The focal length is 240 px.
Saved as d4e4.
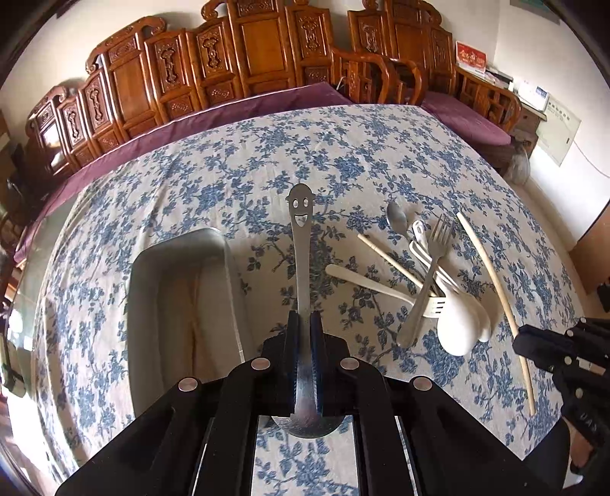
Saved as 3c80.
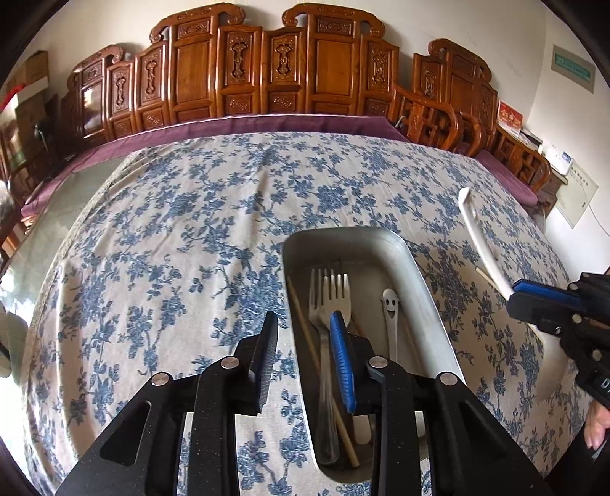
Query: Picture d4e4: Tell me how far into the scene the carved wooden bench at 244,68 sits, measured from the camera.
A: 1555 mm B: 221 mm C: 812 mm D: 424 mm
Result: C
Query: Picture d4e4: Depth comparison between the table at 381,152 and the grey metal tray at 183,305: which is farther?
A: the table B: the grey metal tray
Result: A
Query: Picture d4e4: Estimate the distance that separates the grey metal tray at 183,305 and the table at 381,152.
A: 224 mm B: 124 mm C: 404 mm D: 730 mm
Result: C
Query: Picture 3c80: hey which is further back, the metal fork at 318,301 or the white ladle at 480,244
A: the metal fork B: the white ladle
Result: A
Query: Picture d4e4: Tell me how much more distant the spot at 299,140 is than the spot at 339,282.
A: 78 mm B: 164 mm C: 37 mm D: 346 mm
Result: B
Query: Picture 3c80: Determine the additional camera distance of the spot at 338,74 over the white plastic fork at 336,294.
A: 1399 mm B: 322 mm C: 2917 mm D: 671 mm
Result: D
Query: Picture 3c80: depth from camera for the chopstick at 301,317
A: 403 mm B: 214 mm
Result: B
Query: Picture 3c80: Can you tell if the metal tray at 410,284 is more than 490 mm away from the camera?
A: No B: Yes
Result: A
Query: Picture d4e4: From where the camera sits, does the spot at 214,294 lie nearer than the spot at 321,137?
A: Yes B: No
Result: A
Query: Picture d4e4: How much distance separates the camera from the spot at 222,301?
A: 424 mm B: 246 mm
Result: B
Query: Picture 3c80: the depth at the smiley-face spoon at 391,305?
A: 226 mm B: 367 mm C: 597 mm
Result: A
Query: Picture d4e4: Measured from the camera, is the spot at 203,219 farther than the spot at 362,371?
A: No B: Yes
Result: B
